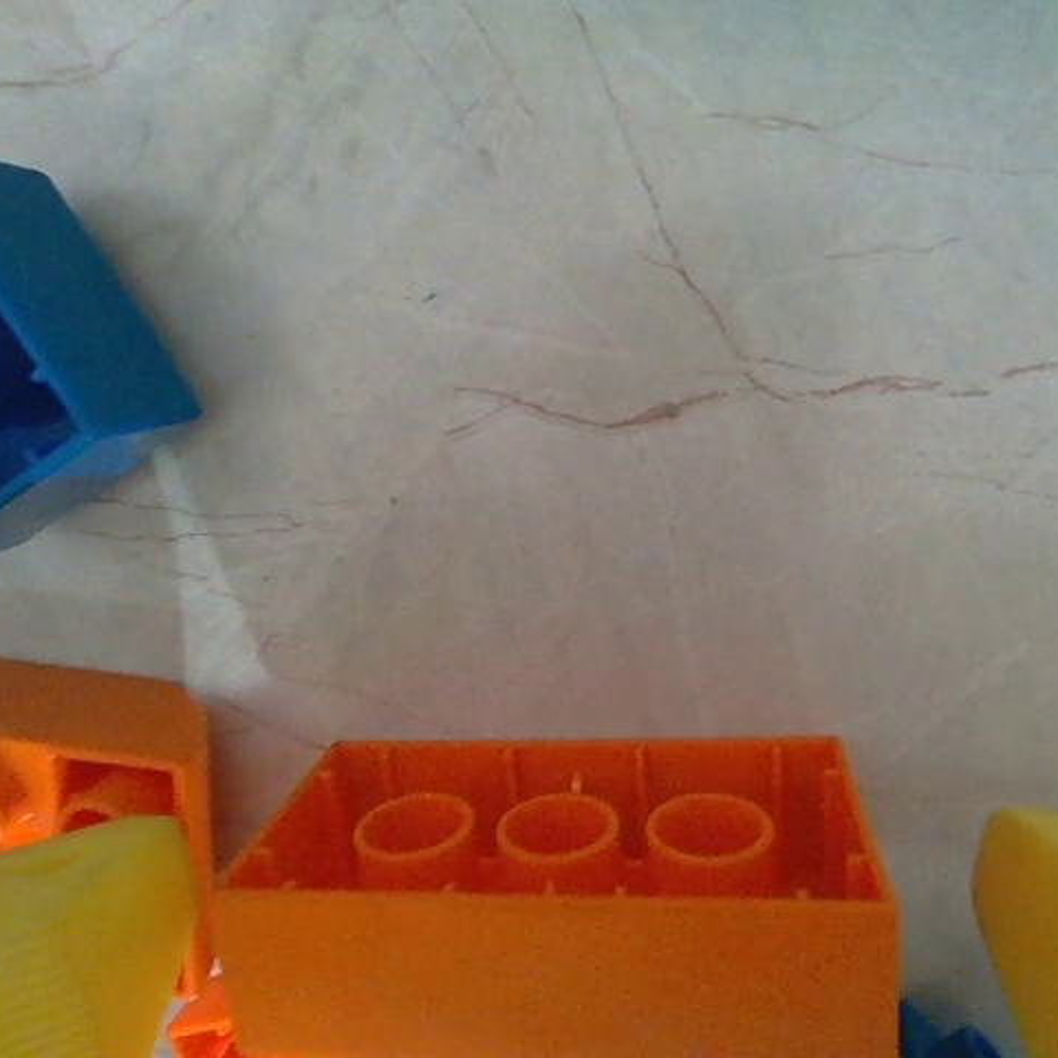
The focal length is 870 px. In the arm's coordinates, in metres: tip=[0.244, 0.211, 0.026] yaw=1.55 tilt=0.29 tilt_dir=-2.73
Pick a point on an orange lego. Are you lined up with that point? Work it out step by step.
Orange lego: at (441, 898)
Where the gripper would land: (581, 858)
Offset right in the picture ~ -0.010 m
Offset up in the picture ~ 0.005 m (as if seen from straight overhead; perspective puts the point's pixel below the landing spot)
Picture right, in the arm's axes = (cos(yaw), sin(yaw)) = (cos(1.55), sin(1.55)) = (0.021, 1.000)
Picture up, in the arm's axes = (-sin(yaw), cos(yaw)) = (-1.000, 0.021)
Move = offset right * picture right + offset up * picture up = -0.010 * (0.021, 1.000) + 0.005 * (-1.000, 0.021) = (-0.005, -0.010) m
Goal = tip + move = (0.244, 0.211) + (-0.005, -0.010) = (0.239, 0.201) m
Length of the move = sqrt((-0.005)**2 + (-0.010)**2) = 0.011 m
Lined up (within 0.02 m)? 0.011 < 0.02, so yes
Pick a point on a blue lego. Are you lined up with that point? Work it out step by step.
Blue lego: at (27, 384)
Where the gripper would land: (581, 858)
Offset right in the picture ~ -0.055 m
Offset up in the picture ~ 0.052 m
Picture right, in the arm's axes = (cos(yaw), sin(yaw)) = (cos(1.55), sin(1.55)) = (0.021, 1.000)
Picture up, in the arm's axes = (-sin(yaw), cos(yaw)) = (-1.000, 0.021)
Move = offset right * picture right + offset up * picture up = -0.055 * (0.021, 1.000) + 0.052 * (-1.000, 0.021) = (-0.053, -0.054) m
Goal = tip + move = (0.244, 0.211) + (-0.053, -0.054) = (0.191, 0.157) m
Length of the move = sqrt((-0.053)**2 + (-0.054)**2) = 0.076 m
Lined up (within 0.02 m)? 0.076 >= 0.02, so no
